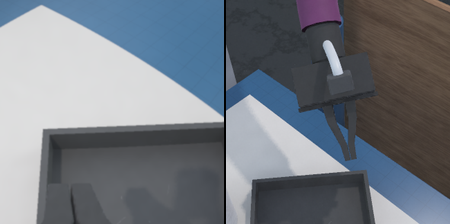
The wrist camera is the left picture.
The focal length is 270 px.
Q1. Tell me whether the tray located at (x=165, y=204) is closer to the camera than the surface at (x=11, y=116).
A1. yes

Q2. Guess how far the surface at (x=143, y=168) is from the lens. (in cm) Roughly is fine. Use a full sentence.
A2. The z-distance from the camera to the surface at (x=143, y=168) is 27 centimeters.

Q3. Give me the depth of the surface at (x=78, y=72). (in cm) Roughly is fine. Use a full sentence.
A3. The surface at (x=78, y=72) appears at a camera distance of 36 centimeters.

Q4. From the camera, how far is the surface at (x=110, y=177) (cm)? Roughly is fine. Use a full sentence.
A4. The range from the camera to the surface at (x=110, y=177) is 27 centimeters.

